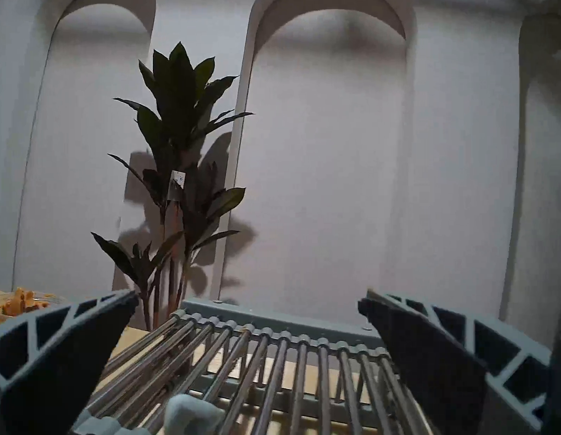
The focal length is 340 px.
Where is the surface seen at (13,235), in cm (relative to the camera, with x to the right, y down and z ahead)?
(-157.5, 12.3, 181.2)

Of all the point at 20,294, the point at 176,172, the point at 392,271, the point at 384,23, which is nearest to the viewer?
the point at 20,294

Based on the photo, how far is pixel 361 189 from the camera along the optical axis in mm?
1697

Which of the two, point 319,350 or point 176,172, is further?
point 176,172

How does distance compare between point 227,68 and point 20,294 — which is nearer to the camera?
point 20,294

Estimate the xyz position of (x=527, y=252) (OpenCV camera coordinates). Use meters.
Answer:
(1.231, 0.183, 1.634)

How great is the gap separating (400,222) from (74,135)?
5.885 feet

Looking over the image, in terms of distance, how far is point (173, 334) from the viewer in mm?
275

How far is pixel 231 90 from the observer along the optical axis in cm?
154.7

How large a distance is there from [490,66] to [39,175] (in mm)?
2442

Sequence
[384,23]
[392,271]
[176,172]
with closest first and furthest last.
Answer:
[176,172]
[392,271]
[384,23]

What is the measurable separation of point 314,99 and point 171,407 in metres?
1.745

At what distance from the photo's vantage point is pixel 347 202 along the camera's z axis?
5.589 ft

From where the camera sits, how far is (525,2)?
1.439 metres

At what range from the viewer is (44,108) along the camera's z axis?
1.816 metres

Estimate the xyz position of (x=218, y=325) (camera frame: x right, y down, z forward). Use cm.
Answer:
(-5.5, 9.7, 30.4)

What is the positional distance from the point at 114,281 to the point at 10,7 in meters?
1.752

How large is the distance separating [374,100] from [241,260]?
1.053 m

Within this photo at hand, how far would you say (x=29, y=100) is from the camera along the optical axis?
174.5 centimetres

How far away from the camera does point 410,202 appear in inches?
59.24

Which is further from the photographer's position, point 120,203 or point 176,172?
point 120,203

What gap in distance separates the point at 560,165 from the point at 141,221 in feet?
6.952

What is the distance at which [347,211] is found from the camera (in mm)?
1704
